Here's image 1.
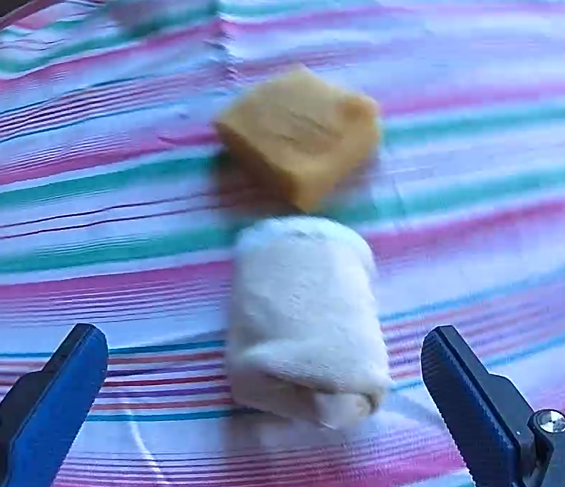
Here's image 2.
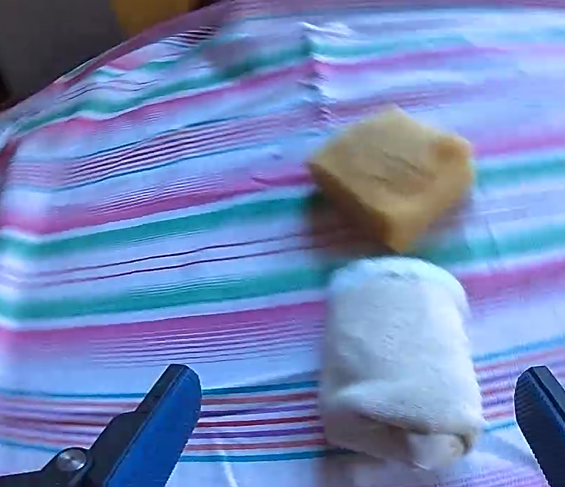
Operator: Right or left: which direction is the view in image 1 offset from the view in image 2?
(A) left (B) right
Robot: B
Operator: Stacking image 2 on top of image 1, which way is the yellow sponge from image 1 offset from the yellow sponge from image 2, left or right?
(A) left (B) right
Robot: A
